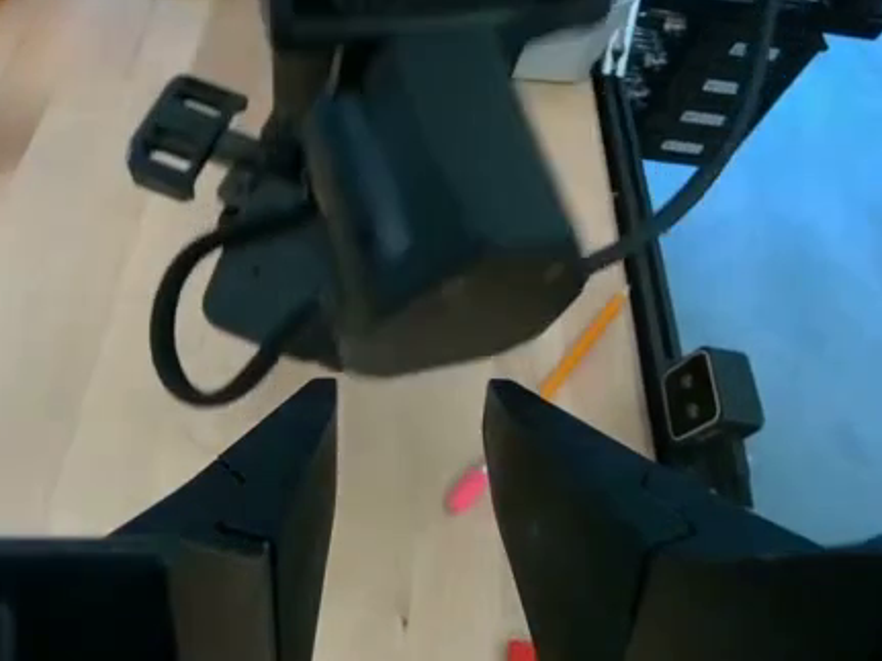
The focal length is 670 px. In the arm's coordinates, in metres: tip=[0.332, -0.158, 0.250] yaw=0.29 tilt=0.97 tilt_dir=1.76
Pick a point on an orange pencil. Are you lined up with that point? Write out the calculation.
Orange pencil: at (469, 490)
Where the gripper would land if lowered vertically: (300, 651)
Offset right in the picture ≈ 0.088 m
Offset up in the picture ≈ 0.079 m
Picture right, in the arm's axes = (cos(yaw), sin(yaw)) = (cos(0.29), sin(0.29)) = (0.958, 0.286)
Picture up, in the arm's axes = (-sin(yaw), cos(yaw)) = (-0.286, 0.958)
Move = offset right × picture right + offset up × picture up = 0.088 × (0.958, 0.286) + 0.079 × (-0.286, 0.958) = (0.062, 0.101) m
Target = tip + move = (0.332, -0.158) + (0.062, 0.101) = (0.394, -0.057) m
Length of the move = √(0.062² + 0.101²) = 0.119 m
Lined up (within 0.02 m)? 0.119 ≥ 0.02, so no
